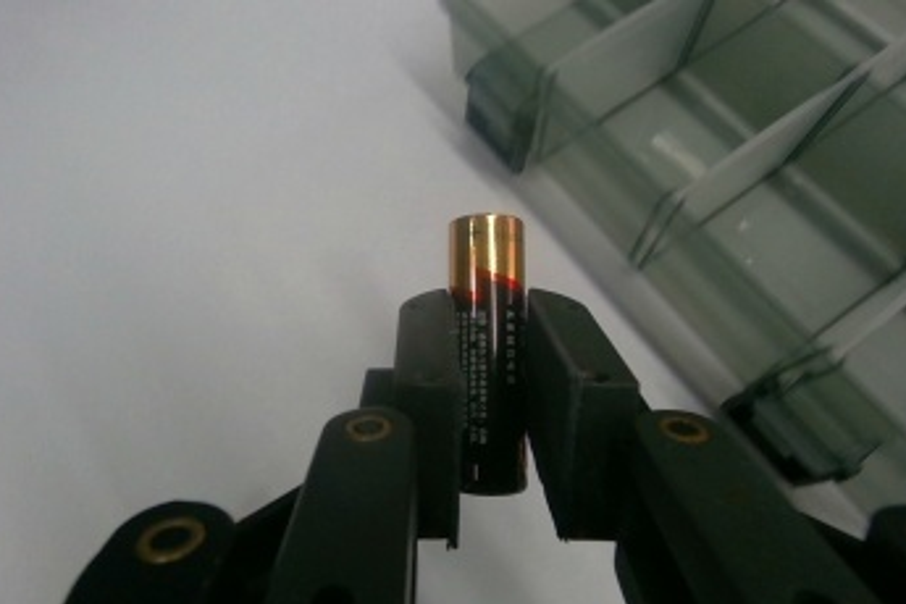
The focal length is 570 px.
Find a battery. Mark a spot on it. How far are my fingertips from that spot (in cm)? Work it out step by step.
Where the fingertips would meet: at (480, 347), depth ≈ 11.2 cm
Battery: at (487, 235), depth ≈ 9.9 cm
Forward = object depth − fingertip depth = 9.9 − 11.2 = -1.3 cm
Right of the fingertips ≈ 0.0 cm
Down from the fingertips ≈ -2.0 cm
Distance = √(forward² + right² + down²) = √((-1.3)² + 0.0² + (-2.0)²) = 2.4 cm
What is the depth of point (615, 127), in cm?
19.1
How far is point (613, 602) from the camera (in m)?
0.145
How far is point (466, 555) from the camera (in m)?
0.152
